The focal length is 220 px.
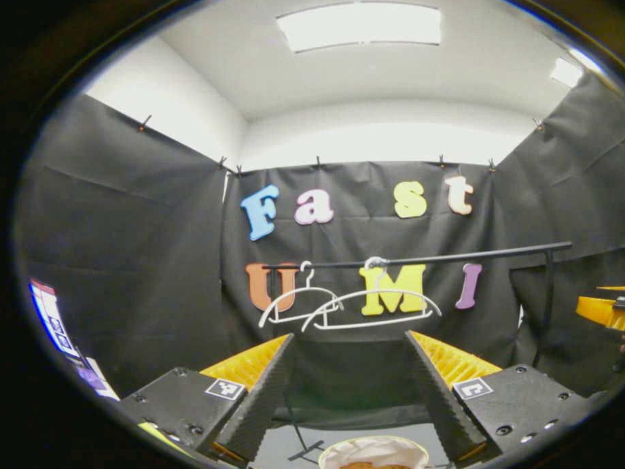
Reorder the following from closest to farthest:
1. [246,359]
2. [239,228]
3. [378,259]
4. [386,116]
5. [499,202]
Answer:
[246,359] → [378,259] → [499,202] → [239,228] → [386,116]

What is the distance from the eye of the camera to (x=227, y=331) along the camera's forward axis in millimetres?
1027

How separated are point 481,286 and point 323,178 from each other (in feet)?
3.29

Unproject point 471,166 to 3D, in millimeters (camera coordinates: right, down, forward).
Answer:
(806, -422, 835)

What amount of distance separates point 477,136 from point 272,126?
1851 millimetres

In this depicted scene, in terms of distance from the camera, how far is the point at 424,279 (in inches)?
32.66

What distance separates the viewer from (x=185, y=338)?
30.03 inches

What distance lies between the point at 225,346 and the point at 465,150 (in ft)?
6.94

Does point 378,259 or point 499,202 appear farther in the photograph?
point 499,202

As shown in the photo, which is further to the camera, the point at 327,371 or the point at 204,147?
the point at 204,147

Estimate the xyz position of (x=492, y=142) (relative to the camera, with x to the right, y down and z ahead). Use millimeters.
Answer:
(1334, -847, 1061)

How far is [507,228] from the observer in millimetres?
690

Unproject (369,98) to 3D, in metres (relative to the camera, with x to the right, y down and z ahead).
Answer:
(0.447, -1.439, 1.564)

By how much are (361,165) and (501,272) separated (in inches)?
37.18

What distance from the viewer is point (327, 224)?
3.334 ft

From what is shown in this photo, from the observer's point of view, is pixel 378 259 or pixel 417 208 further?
pixel 417 208

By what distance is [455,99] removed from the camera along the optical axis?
4.102ft

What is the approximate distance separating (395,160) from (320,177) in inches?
16.12

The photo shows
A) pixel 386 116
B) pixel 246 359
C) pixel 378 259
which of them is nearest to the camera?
pixel 246 359

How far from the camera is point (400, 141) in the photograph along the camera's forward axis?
1.37 m

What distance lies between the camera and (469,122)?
1.18 metres

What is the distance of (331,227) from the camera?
3.301 ft

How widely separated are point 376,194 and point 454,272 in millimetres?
562
